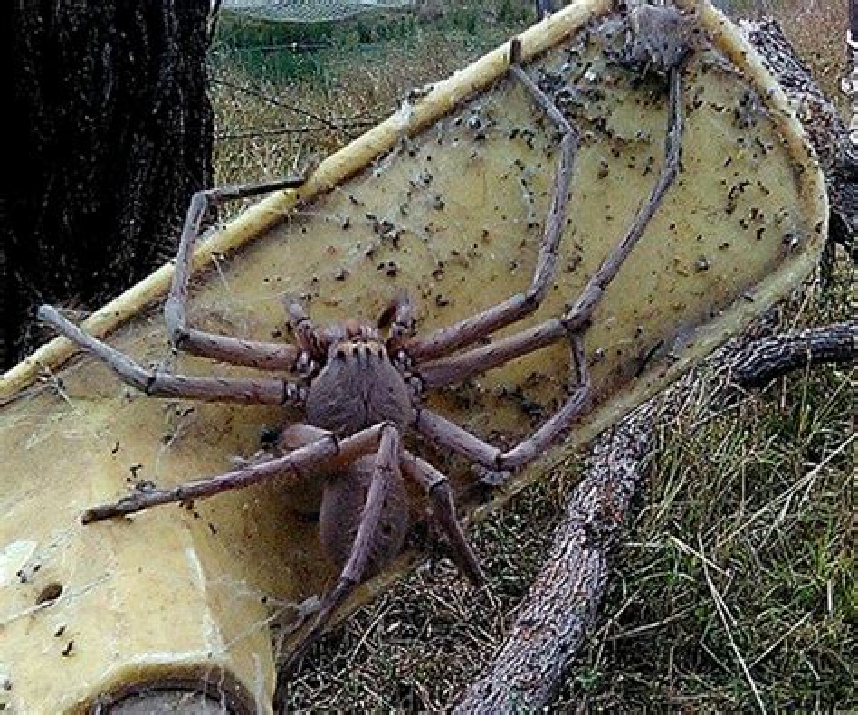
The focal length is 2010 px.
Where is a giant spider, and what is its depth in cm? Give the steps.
Location: (381, 384)
Edges: (87, 520), (674, 178)
Size in pixels = √((674 - 87)² + (520 - 178)²) = 679 px
True size ≈ 14.0 cm
Depth = focal length × true size / size in pixels = 2010 × 14.0 / 679 = 41.4 cm
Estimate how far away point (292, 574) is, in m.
0.416
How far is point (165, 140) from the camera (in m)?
0.511
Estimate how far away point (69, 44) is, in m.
0.476
